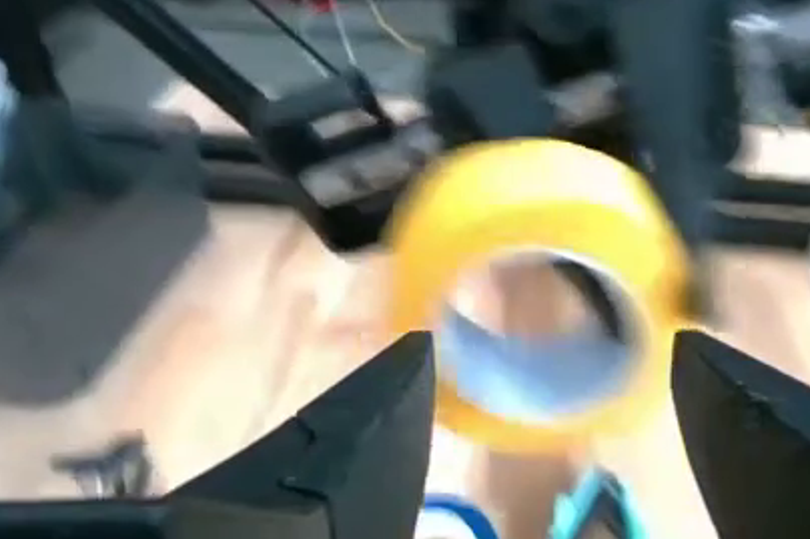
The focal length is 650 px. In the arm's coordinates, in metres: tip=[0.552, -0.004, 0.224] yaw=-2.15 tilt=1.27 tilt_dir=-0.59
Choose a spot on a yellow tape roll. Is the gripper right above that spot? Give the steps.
Yellow tape roll: at (540, 195)
Spot straight below the gripper: (551, 444)
Offset right in the image: about -0.005 m
Offset up in the image: about 0.018 m
Image right, in the arm's axes = (cos(yaw), sin(yaw)) = (cos(-2.15), sin(-2.15)) = (-0.547, -0.837)
Image up, in the arm's axes = (-sin(yaw), cos(yaw)) = (0.837, -0.547)
Move = offset right * image right + offset up * image up = -0.005 * (-0.547, -0.837) + 0.018 * (0.837, -0.547) = (0.018, -0.006) m
Target = tip + move = (0.552, -0.004) + (0.018, -0.006) = (0.570, -0.010) m
Distance to move = sqrt(0.018^2 + (-0.006)^2) = 0.019 m
Lined up (within 0.02 m)? 0.019 < 0.02, so yes
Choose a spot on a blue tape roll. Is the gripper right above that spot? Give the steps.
Blue tape roll: at (442, 503)
Spot straight below the gripper: (551, 444)
Offset right in the image: about -0.030 m
Offset up in the image: about 0.088 m (as if seen from straight overhead; perspective puts the point's pixel below the landing spot)
Image right, in the arm's axes = (cos(yaw), sin(yaw)) = (cos(-2.15), sin(-2.15)) = (-0.547, -0.837)
Image up, in the arm's axes = (-sin(yaw), cos(yaw)) = (0.837, -0.547)
Move = offset right * image right + offset up * image up = -0.030 * (-0.547, -0.837) + 0.088 * (0.837, -0.547) = (0.090, -0.023) m
Target = tip + move = (0.552, -0.004) + (0.090, -0.023) = (0.642, -0.027) m
Distance to move = sqrt(0.090^2 + (-0.023)^2) = 0.093 m
Lined up (within 0.02 m)? 0.093 >= 0.02, so no
